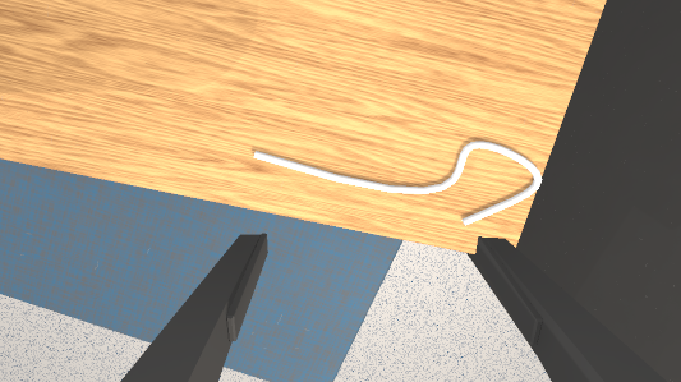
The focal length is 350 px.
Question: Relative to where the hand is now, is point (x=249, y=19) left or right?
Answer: Relative to the gripper, point (x=249, y=19) is on the left.

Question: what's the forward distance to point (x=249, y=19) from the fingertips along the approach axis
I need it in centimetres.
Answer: The remaining forward travel before the fingers are even with point (x=249, y=19) is 12.9 centimetres.

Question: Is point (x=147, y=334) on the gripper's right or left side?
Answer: Relative to my fingers, point (x=147, y=334) is on my left.

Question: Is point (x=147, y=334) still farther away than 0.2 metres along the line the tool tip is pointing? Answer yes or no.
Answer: no

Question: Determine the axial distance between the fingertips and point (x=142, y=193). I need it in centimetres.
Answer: The along-axis distance from the fingertips to point (x=142, y=193) works out to 12.2 centimetres.

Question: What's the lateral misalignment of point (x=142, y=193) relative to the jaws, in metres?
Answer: For the fingers to line up with point (x=142, y=193), the hand should shift 0.145 metres left.

